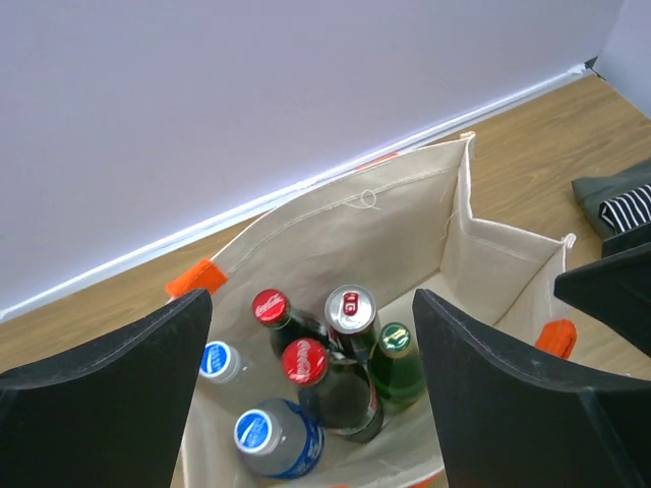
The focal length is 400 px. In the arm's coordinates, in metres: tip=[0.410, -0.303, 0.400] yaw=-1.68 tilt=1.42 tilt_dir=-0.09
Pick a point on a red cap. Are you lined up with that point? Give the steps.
Red cap: pixel (303, 360)
Spot straight below the gripper: (357, 393)
Gap right in the picture ≈ -0.024 m
Gap up in the picture ≈ 0.003 m
Picture right, in the arm's axes = (cos(yaw), sin(yaw)) = (cos(-1.68), sin(-1.68)) = (-0.109, -0.994)
Picture up, in the arm's axes = (-sin(yaw), cos(yaw)) = (0.994, -0.109)
Move = gap right * picture right + gap up * picture up = -0.024 * (-0.109, -0.994) + 0.003 * (0.994, -0.109) = (0.006, 0.024) m
New position = tip + move = (0.410, -0.303) + (0.006, 0.024) = (0.416, -0.279) m
Distance to move = sqrt(0.006^2 + 0.024^2) = 0.025 m
Lined up (within 0.02 m)? 0.025 >= 0.02, so no
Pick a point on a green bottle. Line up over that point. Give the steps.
Green bottle: pixel (394, 365)
Spot straight below the gripper: (357, 393)
Gap right in the picture ≈ 0.030 m
Gap up in the picture ≈ 0.033 m
Picture right, in the arm's axes = (cos(yaw), sin(yaw)) = (cos(-1.68), sin(-1.68)) = (-0.109, -0.994)
Picture up, in the arm's axes = (-sin(yaw), cos(yaw)) = (0.994, -0.109)
Move = gap right * picture right + gap up * picture up = 0.030 * (-0.109, -0.994) + 0.033 * (0.994, -0.109) = (0.030, -0.033) m
New position = tip + move = (0.410, -0.303) + (0.030, -0.033) = (0.440, -0.336) m
Distance to move = sqrt(0.030^2 + (-0.033)^2) = 0.045 m
Lined up before the move (within 0.02 m)? 0.045 >= 0.02, so no
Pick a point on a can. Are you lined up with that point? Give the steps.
Can: pixel (351, 310)
Spot straight below the gripper: (357, 393)
Gap right in the picture ≈ -0.008 m
Gap up in the picture ≈ 0.093 m
Picture right, in the arm's axes = (cos(yaw), sin(yaw)) = (cos(-1.68), sin(-1.68)) = (-0.109, -0.994)
Picture up, in the arm's axes = (-sin(yaw), cos(yaw)) = (0.994, -0.109)
Move = gap right * picture right + gap up * picture up = -0.008 * (-0.109, -0.994) + 0.093 * (0.994, -0.109) = (0.093, -0.002) m
New position = tip + move = (0.410, -0.303) + (0.093, -0.002) = (0.503, -0.305) m
Distance to move = sqrt(0.093^2 + (-0.002)^2) = 0.093 m
Lined up (within 0.02 m)? 0.093 >= 0.02, so no
